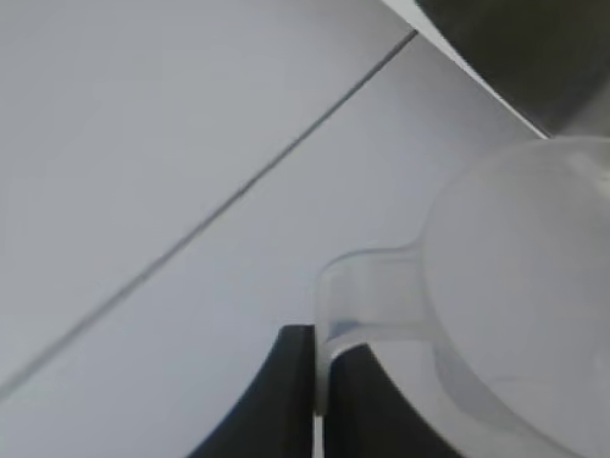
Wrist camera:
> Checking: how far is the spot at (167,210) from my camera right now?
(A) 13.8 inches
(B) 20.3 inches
B
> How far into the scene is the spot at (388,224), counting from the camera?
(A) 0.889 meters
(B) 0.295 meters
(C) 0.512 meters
C
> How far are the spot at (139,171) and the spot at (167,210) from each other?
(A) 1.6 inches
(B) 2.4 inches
A
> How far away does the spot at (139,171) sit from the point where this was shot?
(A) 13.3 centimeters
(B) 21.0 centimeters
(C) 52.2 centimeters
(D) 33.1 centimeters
C
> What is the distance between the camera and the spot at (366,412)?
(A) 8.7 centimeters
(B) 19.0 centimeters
A
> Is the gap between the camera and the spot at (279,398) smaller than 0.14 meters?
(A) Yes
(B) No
A
